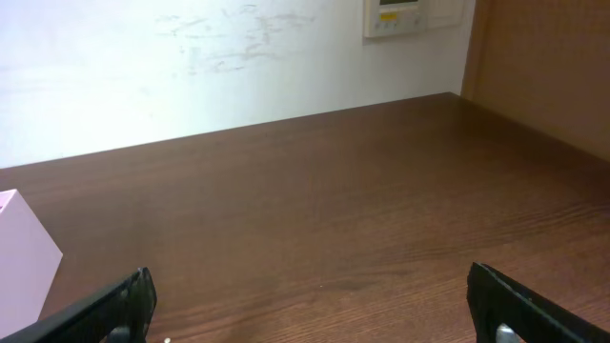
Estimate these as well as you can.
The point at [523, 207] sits 37cm from the camera.
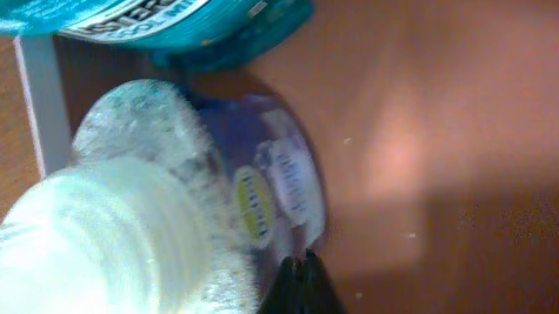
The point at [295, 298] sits 7cm from the camera.
